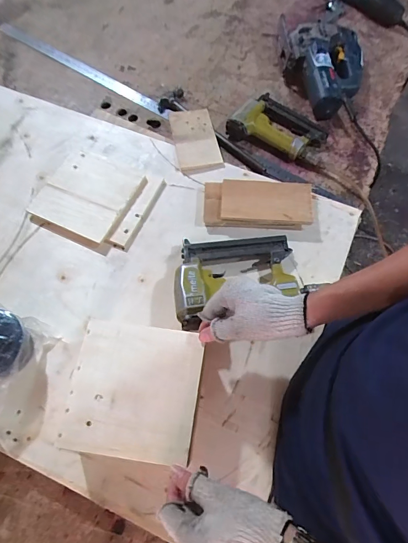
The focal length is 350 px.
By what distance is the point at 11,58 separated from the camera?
923 mm

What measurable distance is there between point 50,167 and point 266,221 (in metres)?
0.456

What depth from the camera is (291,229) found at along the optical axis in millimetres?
662

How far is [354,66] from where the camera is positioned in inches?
32.12

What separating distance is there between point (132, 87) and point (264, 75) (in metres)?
0.326

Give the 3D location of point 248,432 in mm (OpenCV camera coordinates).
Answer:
(68, 249, 531)

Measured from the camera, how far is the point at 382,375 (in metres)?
0.294

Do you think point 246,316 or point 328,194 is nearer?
point 246,316

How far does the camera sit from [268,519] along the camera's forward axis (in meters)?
0.357

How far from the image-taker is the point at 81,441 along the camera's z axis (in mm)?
439

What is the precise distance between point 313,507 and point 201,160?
2.024 feet

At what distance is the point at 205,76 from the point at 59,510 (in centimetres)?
93.7

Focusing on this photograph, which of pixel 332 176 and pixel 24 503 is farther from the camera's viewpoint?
pixel 332 176

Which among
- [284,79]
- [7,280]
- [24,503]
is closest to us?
[24,503]

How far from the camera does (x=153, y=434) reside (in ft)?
1.449

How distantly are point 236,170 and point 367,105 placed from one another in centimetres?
37.1

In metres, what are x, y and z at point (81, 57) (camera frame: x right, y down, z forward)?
(-0.314, -0.552, 0.927)

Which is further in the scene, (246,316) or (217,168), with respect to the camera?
(217,168)

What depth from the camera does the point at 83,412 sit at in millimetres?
453

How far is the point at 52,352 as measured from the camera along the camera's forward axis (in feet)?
1.907

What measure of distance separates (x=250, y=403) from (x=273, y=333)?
0.570 ft

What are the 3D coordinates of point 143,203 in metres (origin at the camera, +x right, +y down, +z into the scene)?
(-0.117, -0.132, 0.686)

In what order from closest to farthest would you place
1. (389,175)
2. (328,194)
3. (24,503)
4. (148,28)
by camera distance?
(24,503), (328,194), (148,28), (389,175)
